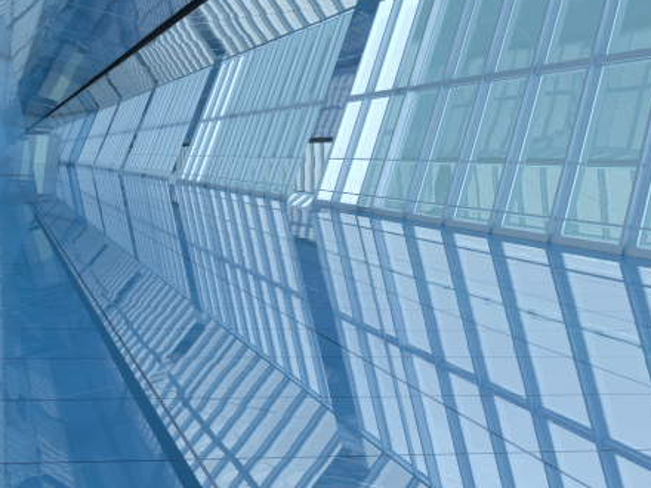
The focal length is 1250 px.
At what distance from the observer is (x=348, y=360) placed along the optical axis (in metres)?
6.09

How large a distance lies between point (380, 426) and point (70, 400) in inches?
43.7

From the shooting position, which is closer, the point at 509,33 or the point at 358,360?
the point at 358,360

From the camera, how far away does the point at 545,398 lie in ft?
17.3

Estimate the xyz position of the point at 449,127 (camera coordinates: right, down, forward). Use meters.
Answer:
(3.72, -3.31, 39.37)

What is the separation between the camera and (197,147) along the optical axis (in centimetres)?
4300

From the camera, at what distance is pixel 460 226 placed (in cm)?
1955

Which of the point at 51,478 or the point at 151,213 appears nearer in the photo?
the point at 51,478

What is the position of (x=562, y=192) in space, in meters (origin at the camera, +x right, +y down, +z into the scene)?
(2.96, -0.59, 16.44)

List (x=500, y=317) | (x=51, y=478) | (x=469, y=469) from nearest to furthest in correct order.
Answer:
(x=51, y=478)
(x=469, y=469)
(x=500, y=317)

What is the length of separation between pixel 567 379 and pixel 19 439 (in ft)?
8.01

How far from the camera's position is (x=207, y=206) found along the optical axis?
80.7 feet

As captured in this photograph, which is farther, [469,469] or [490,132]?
[490,132]

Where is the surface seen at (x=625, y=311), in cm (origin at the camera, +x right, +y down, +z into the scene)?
(190, 40, 859)

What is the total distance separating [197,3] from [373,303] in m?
16.6

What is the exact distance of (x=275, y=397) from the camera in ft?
16.8

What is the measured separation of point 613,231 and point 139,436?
33.3 meters

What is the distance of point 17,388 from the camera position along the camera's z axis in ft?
16.8

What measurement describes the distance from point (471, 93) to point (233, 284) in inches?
1194

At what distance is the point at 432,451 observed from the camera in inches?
169

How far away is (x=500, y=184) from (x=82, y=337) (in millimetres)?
12421

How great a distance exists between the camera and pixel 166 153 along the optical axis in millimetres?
57146

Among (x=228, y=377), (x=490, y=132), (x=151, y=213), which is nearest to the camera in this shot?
(x=228, y=377)
